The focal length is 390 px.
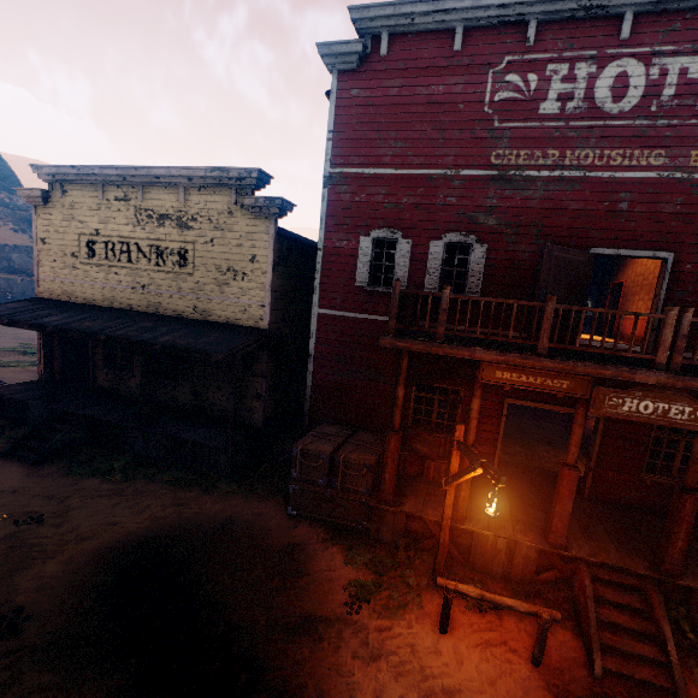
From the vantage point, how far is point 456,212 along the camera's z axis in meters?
10.3

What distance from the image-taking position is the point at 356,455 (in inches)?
363

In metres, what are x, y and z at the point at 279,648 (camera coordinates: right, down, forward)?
(-1.09, 4.74, 5.97)

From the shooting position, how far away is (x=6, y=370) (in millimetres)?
20354

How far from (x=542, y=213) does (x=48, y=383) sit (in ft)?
51.9

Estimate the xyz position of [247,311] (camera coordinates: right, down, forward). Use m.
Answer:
(-3.22, -1.18, 12.45)

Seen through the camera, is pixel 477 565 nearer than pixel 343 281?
Yes

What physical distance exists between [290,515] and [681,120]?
1290cm

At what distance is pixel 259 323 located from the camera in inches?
487

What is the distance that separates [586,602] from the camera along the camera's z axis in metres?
6.58

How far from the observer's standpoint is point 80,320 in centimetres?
1256

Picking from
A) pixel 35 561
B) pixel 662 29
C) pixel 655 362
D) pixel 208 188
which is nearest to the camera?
pixel 655 362

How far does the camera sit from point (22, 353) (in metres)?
24.4

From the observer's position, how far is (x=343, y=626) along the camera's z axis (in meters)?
6.45

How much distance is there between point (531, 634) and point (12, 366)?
85.0 ft

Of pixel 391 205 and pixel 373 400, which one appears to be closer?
pixel 391 205

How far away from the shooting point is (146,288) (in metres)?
13.6

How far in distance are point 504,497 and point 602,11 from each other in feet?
37.7

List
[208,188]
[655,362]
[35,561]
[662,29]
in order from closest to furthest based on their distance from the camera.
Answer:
[655,362] < [35,561] < [662,29] < [208,188]

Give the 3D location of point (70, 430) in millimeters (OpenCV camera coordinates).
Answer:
(-8345, 2464, 11799)

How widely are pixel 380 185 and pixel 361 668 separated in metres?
10.7

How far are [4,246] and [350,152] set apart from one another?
151 ft
